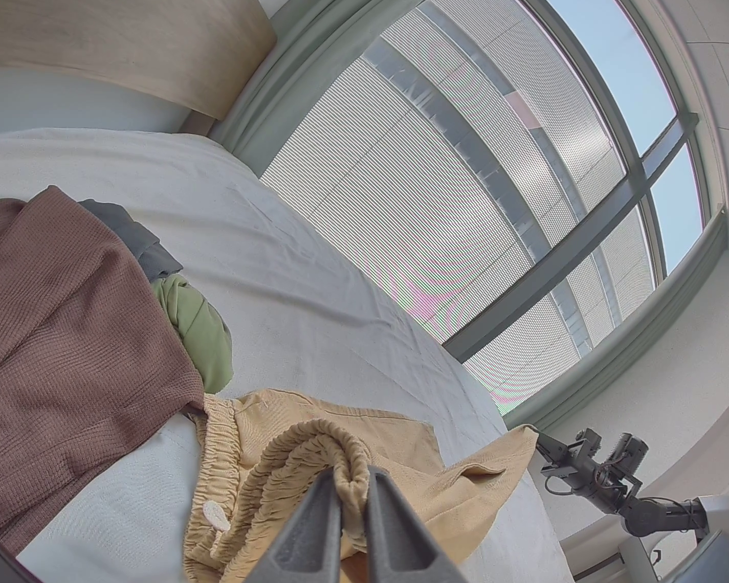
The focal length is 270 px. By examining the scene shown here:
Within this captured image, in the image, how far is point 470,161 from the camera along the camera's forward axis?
1145 mm

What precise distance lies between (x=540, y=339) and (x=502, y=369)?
304mm

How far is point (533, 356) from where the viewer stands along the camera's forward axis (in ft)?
4.895

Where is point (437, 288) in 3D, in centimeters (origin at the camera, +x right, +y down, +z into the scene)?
(38.0, -2.2, 137.7)

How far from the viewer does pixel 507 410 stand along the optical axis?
5.364 ft

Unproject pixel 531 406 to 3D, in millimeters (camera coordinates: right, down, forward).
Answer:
(1142, 737, 1514)

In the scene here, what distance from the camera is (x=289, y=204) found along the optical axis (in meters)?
1.135

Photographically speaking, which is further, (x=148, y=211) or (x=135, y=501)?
(x=148, y=211)

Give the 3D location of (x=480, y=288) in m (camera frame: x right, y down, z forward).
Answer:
(0.638, -0.030, 1.408)

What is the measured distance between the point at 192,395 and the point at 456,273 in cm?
135.1

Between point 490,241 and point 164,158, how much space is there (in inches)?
53.65

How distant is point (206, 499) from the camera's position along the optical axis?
0.115 m

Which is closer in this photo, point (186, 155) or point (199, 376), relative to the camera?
point (199, 376)

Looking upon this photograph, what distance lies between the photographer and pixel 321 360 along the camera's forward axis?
406 millimetres

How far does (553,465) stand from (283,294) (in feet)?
1.783

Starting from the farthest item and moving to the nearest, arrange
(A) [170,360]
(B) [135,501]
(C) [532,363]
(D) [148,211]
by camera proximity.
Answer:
(C) [532,363]
(D) [148,211]
(A) [170,360]
(B) [135,501]

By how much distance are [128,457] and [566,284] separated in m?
1.800

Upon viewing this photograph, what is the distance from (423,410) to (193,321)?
1.705ft

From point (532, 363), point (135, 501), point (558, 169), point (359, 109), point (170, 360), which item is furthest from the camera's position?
point (532, 363)

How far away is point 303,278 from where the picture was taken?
588mm

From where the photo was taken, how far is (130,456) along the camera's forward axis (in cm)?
10.4

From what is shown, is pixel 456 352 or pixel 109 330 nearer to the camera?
pixel 109 330

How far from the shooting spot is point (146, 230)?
0.224 metres
